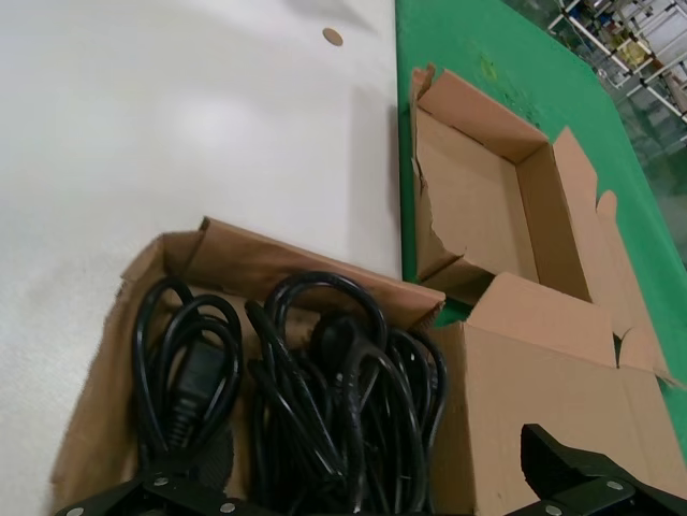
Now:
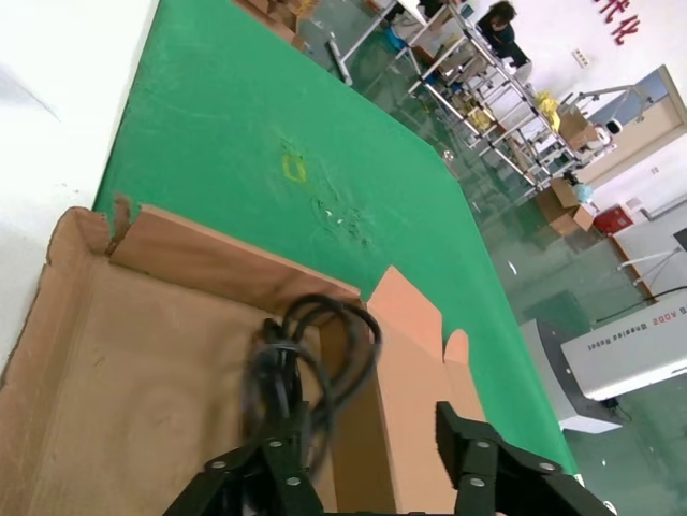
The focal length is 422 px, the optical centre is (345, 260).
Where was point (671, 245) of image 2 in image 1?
out of view
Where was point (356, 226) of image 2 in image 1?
[532, 114]
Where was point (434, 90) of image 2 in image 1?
[578, 24]
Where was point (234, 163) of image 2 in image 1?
[455, 64]
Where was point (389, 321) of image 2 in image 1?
[564, 162]
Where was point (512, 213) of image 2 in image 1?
[663, 161]
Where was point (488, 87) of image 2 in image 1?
[647, 15]
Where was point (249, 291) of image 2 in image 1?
[481, 131]
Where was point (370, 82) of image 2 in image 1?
hidden
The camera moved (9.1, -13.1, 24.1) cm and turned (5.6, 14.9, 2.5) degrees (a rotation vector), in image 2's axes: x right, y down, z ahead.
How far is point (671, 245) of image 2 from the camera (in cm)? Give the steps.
In image 1: out of view, so can't triangulate
Depth ≈ 560.8 cm
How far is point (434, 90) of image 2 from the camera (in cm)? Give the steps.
In image 1: (578, 24)
Lens distortion: small
Corrected for the turn = (578, 24) rotated by (-5.6, -14.9, -2.5) degrees = (435, 88)
Shift in y = 88 - 90 = -2 px, too small to triangulate
Depth ≈ 443.8 cm
